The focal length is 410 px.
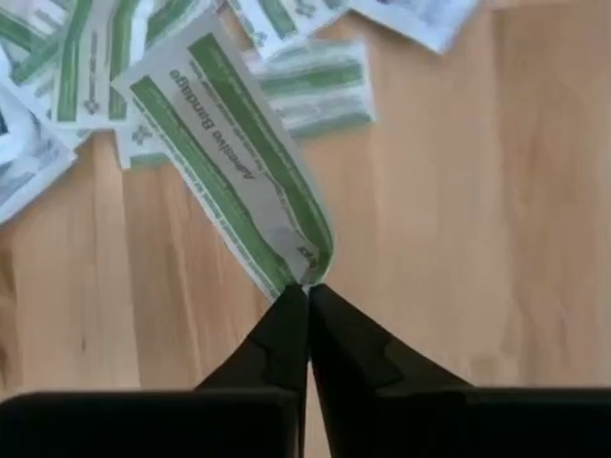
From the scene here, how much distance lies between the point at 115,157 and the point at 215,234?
0.046 meters

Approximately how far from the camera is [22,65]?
0.138m

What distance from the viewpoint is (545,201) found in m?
0.149

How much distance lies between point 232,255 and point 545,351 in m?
0.115

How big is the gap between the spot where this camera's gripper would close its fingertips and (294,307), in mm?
21

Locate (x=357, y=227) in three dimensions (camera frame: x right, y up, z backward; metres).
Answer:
(0.018, 0.001, -0.147)

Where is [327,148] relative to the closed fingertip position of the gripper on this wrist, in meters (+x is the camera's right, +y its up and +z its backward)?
(0.006, 0.047, -0.036)

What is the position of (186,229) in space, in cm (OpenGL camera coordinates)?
(-4.3, 0.0, -14.5)

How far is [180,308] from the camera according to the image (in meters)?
0.146

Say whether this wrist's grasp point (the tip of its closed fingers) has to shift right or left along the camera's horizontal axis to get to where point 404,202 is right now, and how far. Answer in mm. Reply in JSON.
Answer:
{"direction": "right", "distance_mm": 33}

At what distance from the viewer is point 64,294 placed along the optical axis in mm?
144

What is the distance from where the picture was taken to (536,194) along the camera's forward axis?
0.148 meters

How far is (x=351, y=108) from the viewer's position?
0.145m

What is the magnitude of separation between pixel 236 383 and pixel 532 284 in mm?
127

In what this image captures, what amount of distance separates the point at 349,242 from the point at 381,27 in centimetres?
7.6

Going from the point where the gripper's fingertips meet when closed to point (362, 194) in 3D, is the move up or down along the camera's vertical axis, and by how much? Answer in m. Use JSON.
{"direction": "up", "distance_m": 0.031}

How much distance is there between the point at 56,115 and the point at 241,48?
6.9 centimetres

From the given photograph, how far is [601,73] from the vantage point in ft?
0.485

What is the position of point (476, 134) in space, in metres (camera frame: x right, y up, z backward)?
(0.059, 0.033, -0.147)

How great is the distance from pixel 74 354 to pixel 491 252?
0.155 meters

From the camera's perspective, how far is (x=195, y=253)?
0.145 meters

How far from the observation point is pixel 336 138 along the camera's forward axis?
0.145 m
